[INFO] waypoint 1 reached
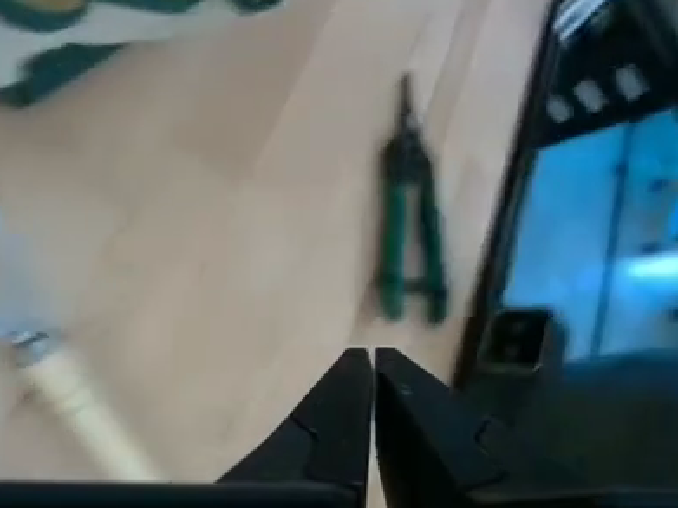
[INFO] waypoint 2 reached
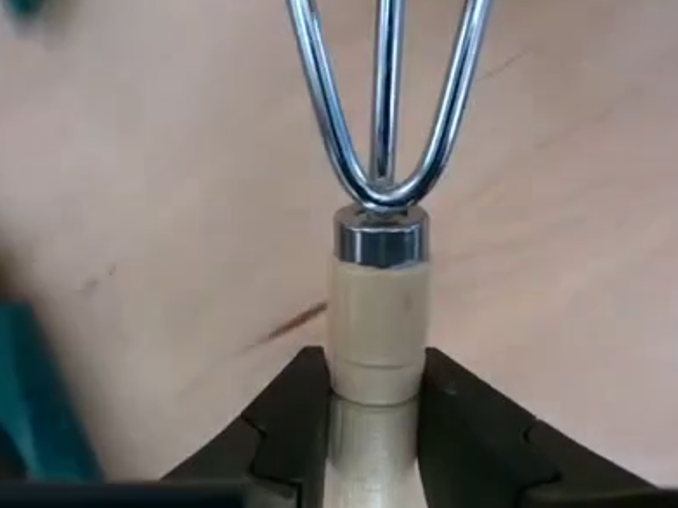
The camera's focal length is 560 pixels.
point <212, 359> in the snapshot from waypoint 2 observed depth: 5 in.
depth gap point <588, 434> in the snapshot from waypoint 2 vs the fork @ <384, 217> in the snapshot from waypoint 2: 3 in.
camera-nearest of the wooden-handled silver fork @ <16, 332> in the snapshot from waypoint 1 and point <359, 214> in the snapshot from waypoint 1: The wooden-handled silver fork @ <16, 332> in the snapshot from waypoint 1.
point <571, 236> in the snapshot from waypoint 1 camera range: 83 in.
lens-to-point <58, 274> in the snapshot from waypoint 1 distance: 9 in.
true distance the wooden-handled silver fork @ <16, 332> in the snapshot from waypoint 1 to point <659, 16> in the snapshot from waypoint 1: 28 in.
